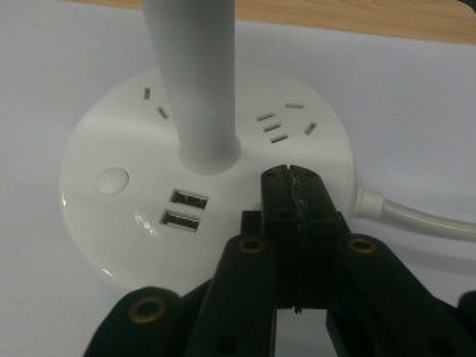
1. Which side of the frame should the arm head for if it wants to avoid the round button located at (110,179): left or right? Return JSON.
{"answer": "right"}
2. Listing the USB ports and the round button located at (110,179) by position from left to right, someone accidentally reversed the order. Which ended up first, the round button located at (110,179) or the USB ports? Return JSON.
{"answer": "the USB ports"}
